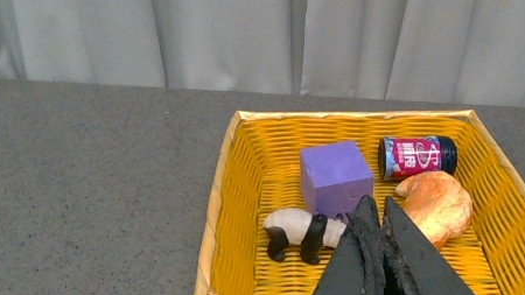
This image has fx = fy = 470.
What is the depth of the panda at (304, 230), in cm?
43.2
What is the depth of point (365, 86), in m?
0.68
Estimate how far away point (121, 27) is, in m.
0.62
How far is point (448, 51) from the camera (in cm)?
63.9
